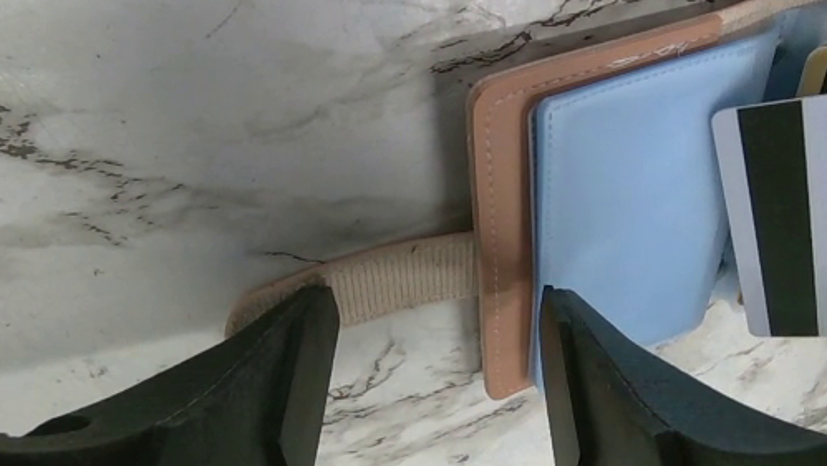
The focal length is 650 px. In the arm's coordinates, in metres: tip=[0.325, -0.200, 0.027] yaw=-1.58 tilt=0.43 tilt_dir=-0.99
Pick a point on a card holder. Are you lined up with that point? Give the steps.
Card holder: at (630, 224)
Going straight down, the gripper lands at: (420, 274)
Error right in the picture ≈ 0.049 m
Error up in the picture ≈ 0.010 m
Picture right, in the arm's axes = (cos(yaw), sin(yaw)) = (cos(-1.58), sin(-1.58)) = (-0.009, -1.000)
Picture up, in the arm's axes = (-sin(yaw), cos(yaw)) = (1.000, -0.009)
Move = error right × picture right + error up × picture up = 0.049 × (-0.009, -1.000) + 0.010 × (1.000, -0.009) = (0.010, -0.049) m
Goal = tip + move = (0.325, -0.200) + (0.010, -0.049) = (0.335, -0.249) m
Length of the move = √(0.010² + (-0.049)²) = 0.050 m
Lined up (within 0.02 m)? 0.050 ≥ 0.02, so no
